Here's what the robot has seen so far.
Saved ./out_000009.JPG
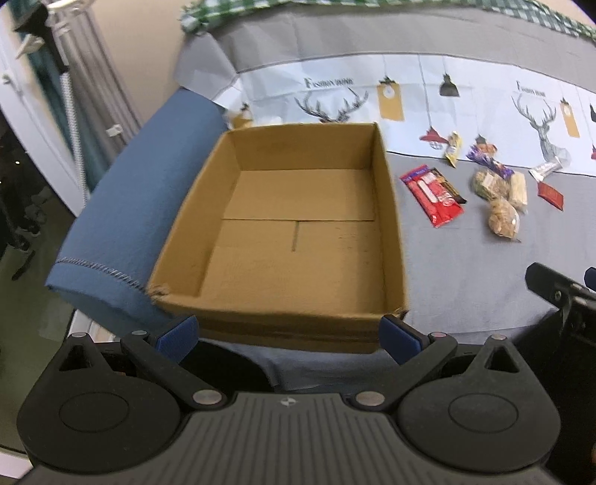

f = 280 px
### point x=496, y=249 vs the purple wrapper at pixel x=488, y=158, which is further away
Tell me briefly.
It would be the purple wrapper at pixel x=488, y=158.

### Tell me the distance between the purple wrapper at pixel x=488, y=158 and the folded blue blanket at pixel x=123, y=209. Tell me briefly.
~0.719 m

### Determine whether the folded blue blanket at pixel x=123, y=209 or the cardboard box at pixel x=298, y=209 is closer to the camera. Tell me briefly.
The folded blue blanket is nearer.

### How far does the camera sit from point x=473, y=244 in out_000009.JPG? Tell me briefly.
The camera is 0.399 m from point x=473, y=244 in out_000009.JPG.

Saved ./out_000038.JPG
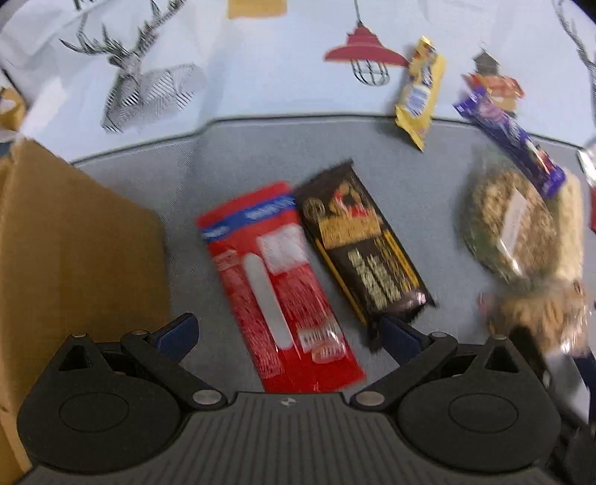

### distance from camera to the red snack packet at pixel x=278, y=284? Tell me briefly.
I'd say 0.172 m.

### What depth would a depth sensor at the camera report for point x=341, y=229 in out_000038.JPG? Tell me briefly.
0.168 m from the camera.

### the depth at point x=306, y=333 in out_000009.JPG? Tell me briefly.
It's about 0.299 m away.

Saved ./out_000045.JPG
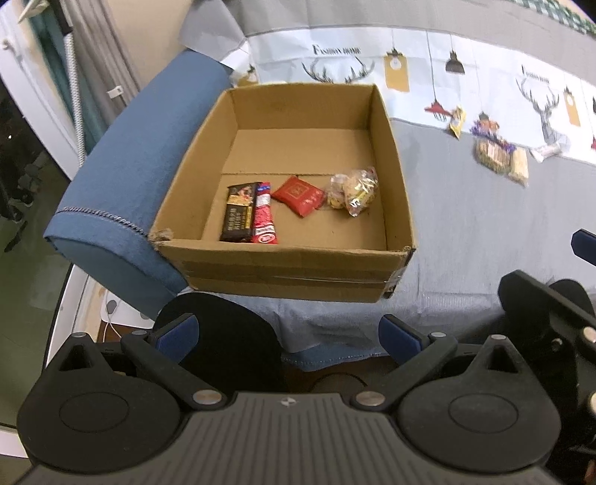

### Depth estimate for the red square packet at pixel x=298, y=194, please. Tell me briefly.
Roughly 0.407 m from the viewpoint.

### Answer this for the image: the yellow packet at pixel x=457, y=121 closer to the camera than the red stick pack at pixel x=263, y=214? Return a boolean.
false

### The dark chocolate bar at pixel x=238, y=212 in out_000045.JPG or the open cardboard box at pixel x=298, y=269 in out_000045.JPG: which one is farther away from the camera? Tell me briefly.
Probably the dark chocolate bar.

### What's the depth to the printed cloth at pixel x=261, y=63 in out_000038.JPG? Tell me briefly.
The camera is 0.199 m from the printed cloth at pixel x=261, y=63 in out_000038.JPG.

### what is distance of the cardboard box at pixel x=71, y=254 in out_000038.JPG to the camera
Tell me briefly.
Depth: 0.096 m.

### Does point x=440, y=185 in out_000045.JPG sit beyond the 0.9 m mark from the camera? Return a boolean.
false

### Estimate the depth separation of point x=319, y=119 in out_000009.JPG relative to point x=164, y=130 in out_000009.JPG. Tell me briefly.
0.180 m behind.

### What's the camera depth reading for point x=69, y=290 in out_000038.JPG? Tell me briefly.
0.091 m or so.

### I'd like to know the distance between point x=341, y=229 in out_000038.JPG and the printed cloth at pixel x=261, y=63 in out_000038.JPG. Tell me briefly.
Roughly 0.160 m in a straight line.

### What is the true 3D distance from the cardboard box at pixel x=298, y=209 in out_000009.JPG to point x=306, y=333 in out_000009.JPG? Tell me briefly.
About 0.236 m.

